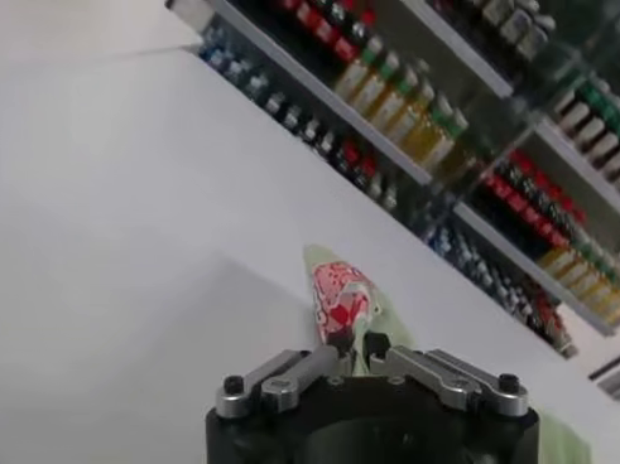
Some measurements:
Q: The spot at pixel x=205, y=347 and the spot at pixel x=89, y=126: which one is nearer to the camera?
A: spot at pixel x=205, y=347
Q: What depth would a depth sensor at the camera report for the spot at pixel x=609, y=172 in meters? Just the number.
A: 1.3
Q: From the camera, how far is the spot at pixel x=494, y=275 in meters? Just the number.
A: 1.6
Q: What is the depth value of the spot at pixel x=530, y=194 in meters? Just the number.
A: 1.4
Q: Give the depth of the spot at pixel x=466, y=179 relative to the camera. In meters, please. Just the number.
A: 1.2
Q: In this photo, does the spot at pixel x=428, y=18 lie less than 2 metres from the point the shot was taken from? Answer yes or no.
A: yes
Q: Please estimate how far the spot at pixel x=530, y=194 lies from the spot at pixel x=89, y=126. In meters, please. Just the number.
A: 1.4
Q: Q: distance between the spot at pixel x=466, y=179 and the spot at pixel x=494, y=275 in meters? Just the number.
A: 0.5
